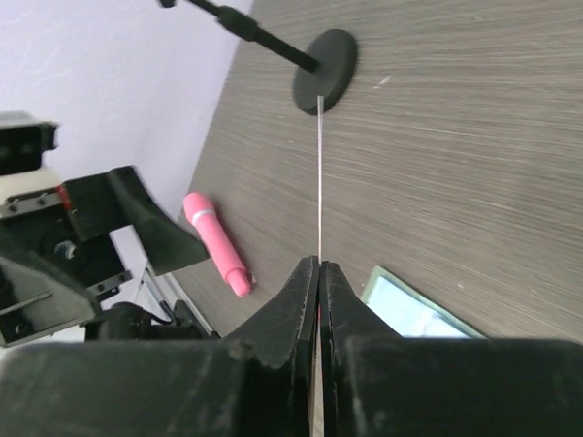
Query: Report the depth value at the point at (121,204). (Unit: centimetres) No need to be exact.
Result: ~36 centimetres.
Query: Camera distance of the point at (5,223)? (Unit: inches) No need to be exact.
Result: ~12 inches.
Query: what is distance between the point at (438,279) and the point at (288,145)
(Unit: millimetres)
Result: ~300 millimetres.
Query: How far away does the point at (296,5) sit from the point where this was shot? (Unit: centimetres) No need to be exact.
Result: ~64 centimetres.
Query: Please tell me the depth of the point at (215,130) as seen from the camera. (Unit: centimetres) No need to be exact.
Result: ~77 centimetres.
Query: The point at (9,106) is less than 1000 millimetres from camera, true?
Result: Yes.
